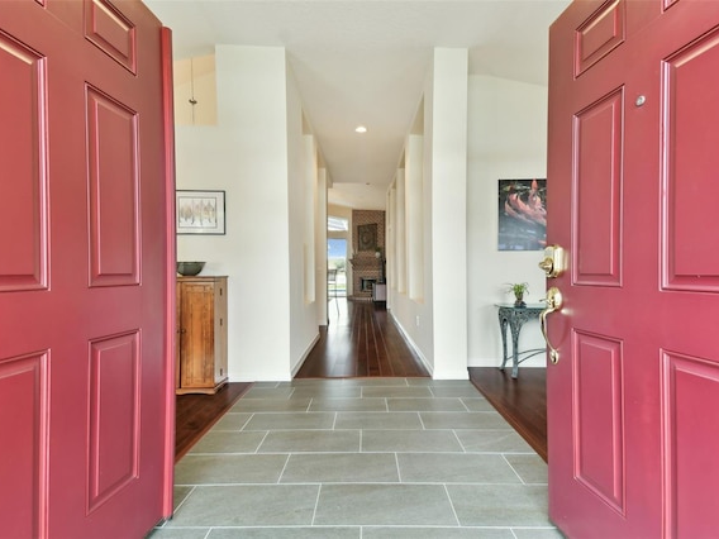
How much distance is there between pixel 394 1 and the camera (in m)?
2.69

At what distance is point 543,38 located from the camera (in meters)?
3.05

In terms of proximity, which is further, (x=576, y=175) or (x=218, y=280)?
(x=218, y=280)

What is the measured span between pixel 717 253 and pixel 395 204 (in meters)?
6.84

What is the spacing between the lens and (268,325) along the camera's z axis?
3.36 metres

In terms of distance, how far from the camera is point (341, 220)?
13648 millimetres

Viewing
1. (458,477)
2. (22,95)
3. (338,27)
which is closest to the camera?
(22,95)

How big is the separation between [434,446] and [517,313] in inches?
72.1

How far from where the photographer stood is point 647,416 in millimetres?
937

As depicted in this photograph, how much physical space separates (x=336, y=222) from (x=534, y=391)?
37.1 ft

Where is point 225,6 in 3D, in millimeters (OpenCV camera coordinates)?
(-1022, -2013, 2779)

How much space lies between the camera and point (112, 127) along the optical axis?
1.15 m

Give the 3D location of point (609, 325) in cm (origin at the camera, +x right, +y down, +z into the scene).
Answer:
(75, 17, 106)

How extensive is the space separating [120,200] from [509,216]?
138 inches

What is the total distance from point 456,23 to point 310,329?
361 centimetres

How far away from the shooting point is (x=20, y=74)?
880 millimetres

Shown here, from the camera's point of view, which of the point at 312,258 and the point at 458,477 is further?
the point at 312,258

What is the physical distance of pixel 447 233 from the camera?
329 cm

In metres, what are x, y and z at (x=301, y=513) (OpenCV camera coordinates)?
(-0.23, 0.99, 1.47)

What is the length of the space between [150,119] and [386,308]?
27.8 ft

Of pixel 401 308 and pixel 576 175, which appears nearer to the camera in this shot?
pixel 576 175

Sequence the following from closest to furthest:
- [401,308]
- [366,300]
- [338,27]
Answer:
[338,27] < [401,308] < [366,300]

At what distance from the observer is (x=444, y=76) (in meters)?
3.27
